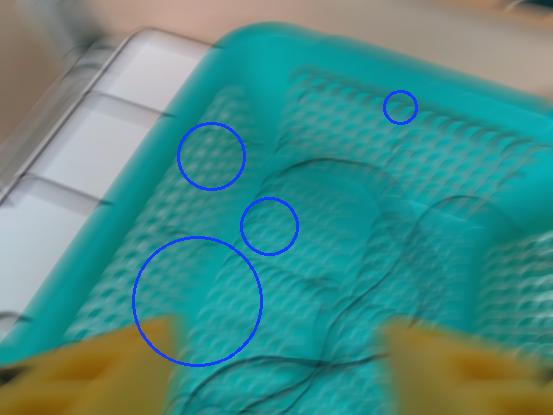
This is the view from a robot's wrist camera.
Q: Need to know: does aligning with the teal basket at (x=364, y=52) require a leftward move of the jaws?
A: no
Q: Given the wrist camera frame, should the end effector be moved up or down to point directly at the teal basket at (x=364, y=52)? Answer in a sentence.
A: The gripper, to aim squarely at the teal basket at (x=364, y=52), must move in the image up.
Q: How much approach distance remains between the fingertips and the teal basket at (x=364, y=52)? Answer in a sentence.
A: Along the tool axis, the teal basket at (x=364, y=52) sits beyond the tool tip by 17.1 centimetres.
